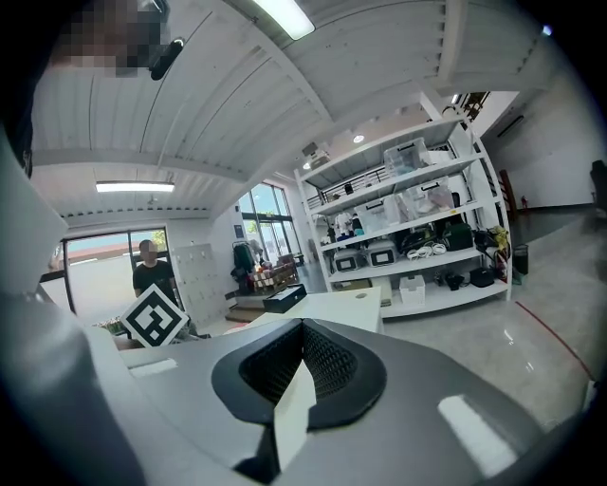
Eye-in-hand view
[request] Along the viewing direction, how far away is the spot at (391, 166)? Answer in meters. Reply in plain English.
[reply] The camera's distance to the spot at (391, 166) comes out to 1.18 metres.
[request] Find the distance between the spot at (183, 162) and the spot at (349, 287). Answer in meters. Reply in plain English.
[reply] The spot at (349, 287) lies at a distance from the spot at (183, 162) of about 2.86 metres.
[request] depth from camera for the spot at (416, 328)
Answer in meters. Reply in plain English.
[reply] The spot at (416, 328) sits 1.06 metres from the camera.
[request] Distance of the spot at (391, 166) relative to the spot at (416, 328)? Answer in meters. Reply in plain English.
[reply] The distance from the spot at (416, 328) to the spot at (391, 166) is 1.61 metres.
[request] Where along the depth axis is the spot at (330, 132), counting from the camera? Answer in meters. Reply in plain English.
[reply] The depth of the spot at (330, 132) is 1.80 metres.
[request] Find the real distance, not the image one, between the spot at (363, 251) and the spot at (330, 132). Answer in meters. Reply in plain English.
[reply] The Euclidean distance from the spot at (363, 251) to the spot at (330, 132) measures 1.80 metres.
[request] What's the depth of the spot at (363, 251) in this frame? Answer in meters. Reply in plain English.
[reply] The range from the camera to the spot at (363, 251) is 1.64 metres.
[request] Is the spot at (183, 162) more than 3 metres from where the picture was taken?
[reply] No
